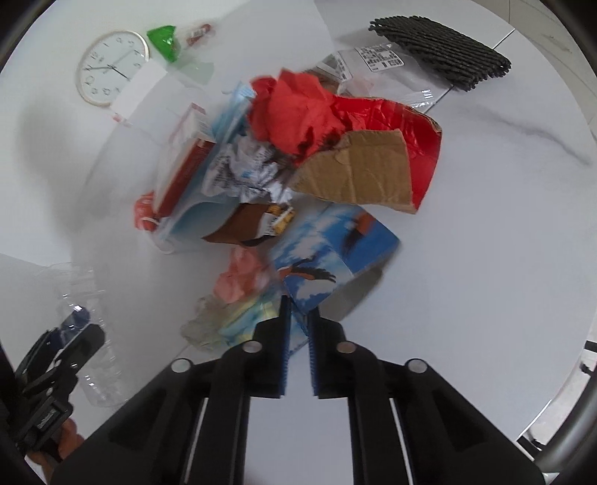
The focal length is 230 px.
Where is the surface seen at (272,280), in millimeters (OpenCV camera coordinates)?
(-15, 21, 133)

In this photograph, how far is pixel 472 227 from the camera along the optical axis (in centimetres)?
11.3

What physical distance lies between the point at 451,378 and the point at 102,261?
1.652 ft

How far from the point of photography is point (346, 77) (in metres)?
0.128

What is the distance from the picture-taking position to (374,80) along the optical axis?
12.5 centimetres

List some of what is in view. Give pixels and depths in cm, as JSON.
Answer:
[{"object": "blue bird-print paper", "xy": [336, 257], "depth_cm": 11.3}]

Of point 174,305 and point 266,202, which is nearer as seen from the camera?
point 266,202

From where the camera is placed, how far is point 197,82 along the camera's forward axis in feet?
1.017

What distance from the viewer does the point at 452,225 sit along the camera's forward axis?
4.69 inches

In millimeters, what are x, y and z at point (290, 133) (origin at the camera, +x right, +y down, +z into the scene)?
(-4, -55, 103)

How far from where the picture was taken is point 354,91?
0.131 metres

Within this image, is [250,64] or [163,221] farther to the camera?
[250,64]

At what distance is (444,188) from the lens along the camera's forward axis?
12.5cm

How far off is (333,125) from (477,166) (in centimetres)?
10.8

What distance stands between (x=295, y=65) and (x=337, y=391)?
0.301 m

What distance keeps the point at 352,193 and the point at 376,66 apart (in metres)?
0.107

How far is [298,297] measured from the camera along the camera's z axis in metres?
0.109

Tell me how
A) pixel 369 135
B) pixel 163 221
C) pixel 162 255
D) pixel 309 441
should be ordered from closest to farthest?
pixel 369 135 < pixel 309 441 < pixel 163 221 < pixel 162 255
